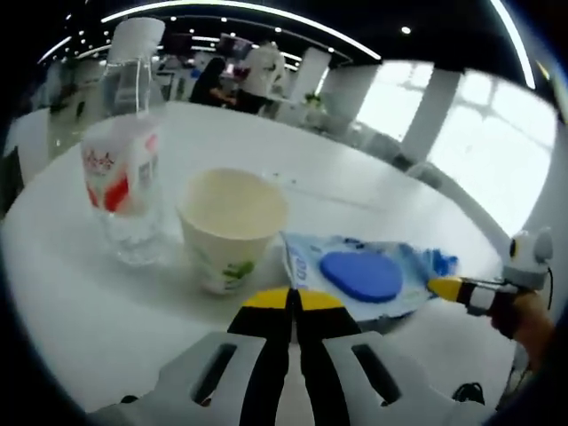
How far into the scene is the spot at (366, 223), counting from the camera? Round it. About 1 foot.
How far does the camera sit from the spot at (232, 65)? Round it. About 7 feet.
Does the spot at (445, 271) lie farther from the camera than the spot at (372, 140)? No.
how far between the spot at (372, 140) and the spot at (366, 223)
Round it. About 7 feet.
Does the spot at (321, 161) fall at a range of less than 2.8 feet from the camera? Yes.
